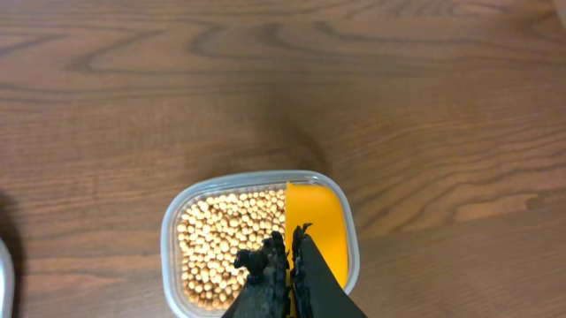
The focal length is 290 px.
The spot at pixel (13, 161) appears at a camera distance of 297 mm.
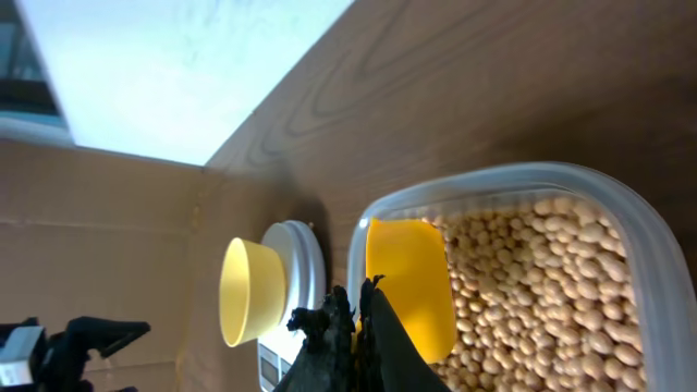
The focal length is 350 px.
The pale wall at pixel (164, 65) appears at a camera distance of 589 mm.
